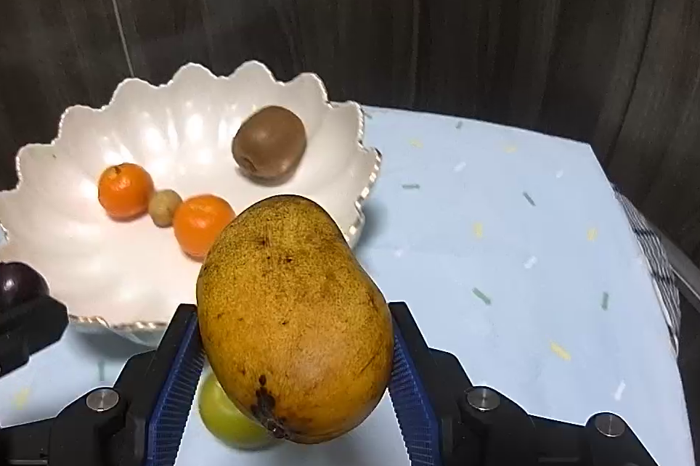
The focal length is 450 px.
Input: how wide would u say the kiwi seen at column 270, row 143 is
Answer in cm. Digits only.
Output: 5.5
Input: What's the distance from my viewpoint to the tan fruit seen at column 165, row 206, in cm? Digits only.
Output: 32.6
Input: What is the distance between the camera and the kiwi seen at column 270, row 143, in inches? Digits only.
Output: 13.5
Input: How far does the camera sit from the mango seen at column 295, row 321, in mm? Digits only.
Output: 95
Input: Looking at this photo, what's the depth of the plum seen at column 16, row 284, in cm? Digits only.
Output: 13.2
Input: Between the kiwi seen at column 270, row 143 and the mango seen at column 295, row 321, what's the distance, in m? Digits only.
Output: 0.259
